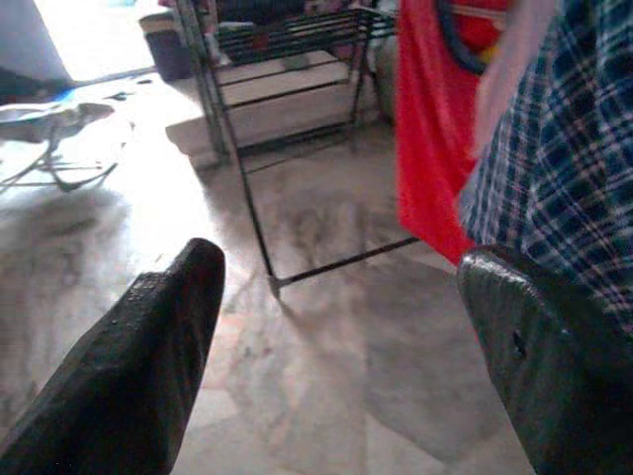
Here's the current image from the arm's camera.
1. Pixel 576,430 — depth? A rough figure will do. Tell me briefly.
Looking through the camera, pixel 576,430 is about 6 cm away.
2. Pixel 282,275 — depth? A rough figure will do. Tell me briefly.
Looking through the camera, pixel 282,275 is about 107 cm away.
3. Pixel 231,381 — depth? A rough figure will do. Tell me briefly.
Looking through the camera, pixel 231,381 is about 85 cm away.
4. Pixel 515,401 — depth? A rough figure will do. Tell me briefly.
Looking through the camera, pixel 515,401 is about 8 cm away.
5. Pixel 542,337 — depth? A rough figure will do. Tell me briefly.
Looking through the camera, pixel 542,337 is about 7 cm away.
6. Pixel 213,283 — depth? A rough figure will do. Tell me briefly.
Looking through the camera, pixel 213,283 is about 9 cm away.
